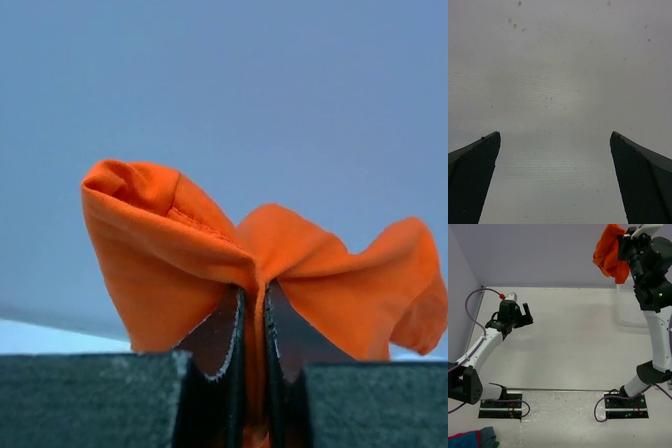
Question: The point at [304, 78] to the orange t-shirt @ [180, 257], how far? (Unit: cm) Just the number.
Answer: 39.8

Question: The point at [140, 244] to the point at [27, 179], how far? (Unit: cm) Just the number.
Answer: 62.0

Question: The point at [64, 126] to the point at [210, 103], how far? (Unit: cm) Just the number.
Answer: 22.3

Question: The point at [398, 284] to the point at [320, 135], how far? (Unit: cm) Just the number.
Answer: 37.9

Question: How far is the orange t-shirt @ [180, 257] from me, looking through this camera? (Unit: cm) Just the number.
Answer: 12.7

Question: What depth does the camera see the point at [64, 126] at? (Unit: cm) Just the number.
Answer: 59.3

